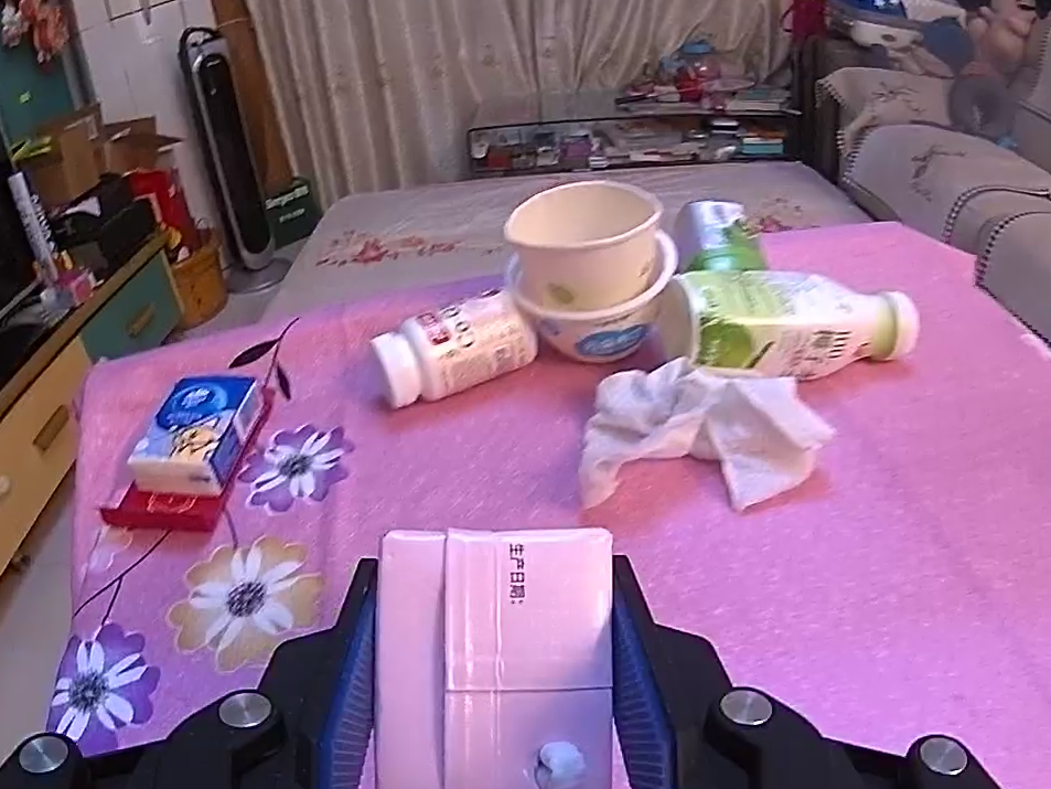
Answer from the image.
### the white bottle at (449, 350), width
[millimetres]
I'd say 45 mm.

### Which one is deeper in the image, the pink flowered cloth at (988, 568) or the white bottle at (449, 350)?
The white bottle is the more distant one.

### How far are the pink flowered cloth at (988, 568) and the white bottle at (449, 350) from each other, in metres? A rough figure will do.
Estimated: 0.29 m.

